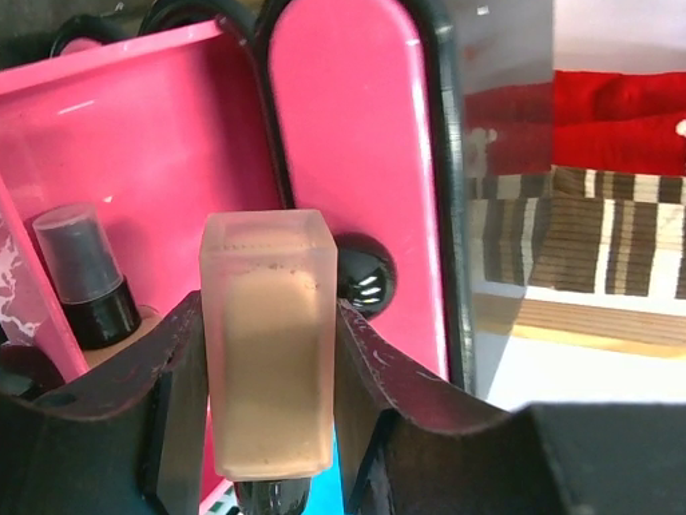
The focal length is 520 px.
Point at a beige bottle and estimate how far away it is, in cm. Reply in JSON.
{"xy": [266, 320], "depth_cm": 12.4}
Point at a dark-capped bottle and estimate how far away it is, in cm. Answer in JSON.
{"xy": [86, 273], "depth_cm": 15.9}
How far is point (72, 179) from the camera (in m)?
0.174
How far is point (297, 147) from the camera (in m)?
0.177
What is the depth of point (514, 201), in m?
0.226
